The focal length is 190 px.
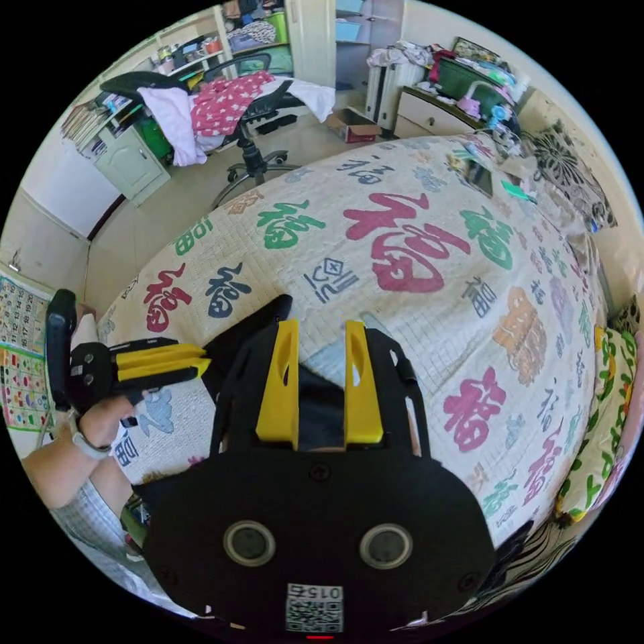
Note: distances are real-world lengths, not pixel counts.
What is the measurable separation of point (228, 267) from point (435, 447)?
23.76 inches

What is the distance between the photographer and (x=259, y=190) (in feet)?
1.462

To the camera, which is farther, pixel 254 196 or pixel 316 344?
pixel 254 196

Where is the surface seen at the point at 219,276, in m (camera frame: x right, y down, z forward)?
(-0.240, -0.116, 0.387)

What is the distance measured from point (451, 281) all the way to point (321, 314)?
1.022 feet

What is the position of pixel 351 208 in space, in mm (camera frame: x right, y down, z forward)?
(71, -298, 422)

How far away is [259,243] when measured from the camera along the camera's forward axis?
0.399m

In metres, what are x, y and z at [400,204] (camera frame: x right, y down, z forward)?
(0.207, -0.331, 0.425)

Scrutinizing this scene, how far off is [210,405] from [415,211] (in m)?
0.685

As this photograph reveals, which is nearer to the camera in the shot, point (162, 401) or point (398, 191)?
point (162, 401)

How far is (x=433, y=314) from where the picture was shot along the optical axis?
34.4 centimetres

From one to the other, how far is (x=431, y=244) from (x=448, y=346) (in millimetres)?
253

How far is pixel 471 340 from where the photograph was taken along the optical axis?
0.343 m

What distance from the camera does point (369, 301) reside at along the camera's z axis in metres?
0.360

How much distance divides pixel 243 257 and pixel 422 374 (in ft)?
1.494

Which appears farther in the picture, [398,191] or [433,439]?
[398,191]

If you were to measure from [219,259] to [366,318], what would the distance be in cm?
36.4

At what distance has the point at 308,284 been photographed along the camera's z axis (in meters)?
0.372

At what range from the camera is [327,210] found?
422mm

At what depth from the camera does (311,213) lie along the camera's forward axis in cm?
41.8

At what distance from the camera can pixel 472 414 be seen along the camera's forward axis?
1.042 ft
